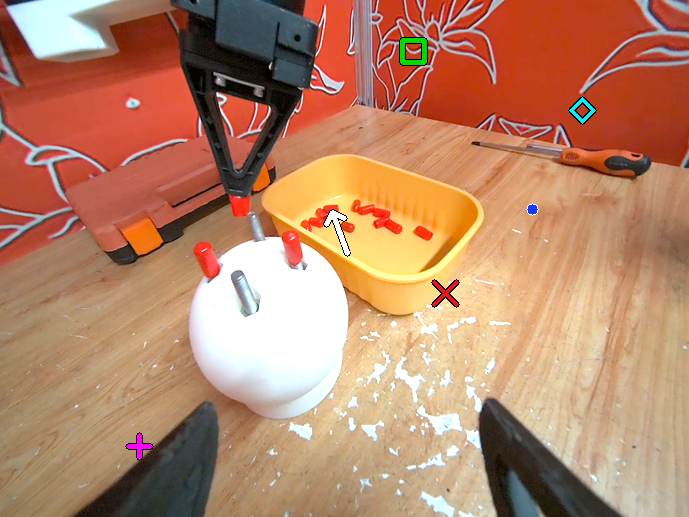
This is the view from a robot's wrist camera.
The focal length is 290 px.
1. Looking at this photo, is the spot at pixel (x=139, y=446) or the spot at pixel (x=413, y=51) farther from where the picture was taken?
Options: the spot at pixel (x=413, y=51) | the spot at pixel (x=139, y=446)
the spot at pixel (x=413, y=51)
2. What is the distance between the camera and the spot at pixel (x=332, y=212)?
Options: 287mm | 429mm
429mm
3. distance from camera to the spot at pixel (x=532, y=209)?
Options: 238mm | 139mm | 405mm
405mm
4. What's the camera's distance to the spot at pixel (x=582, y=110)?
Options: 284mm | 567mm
567mm
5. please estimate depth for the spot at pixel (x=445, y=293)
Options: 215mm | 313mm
313mm
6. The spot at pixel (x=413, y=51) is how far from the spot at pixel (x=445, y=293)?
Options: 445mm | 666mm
666mm
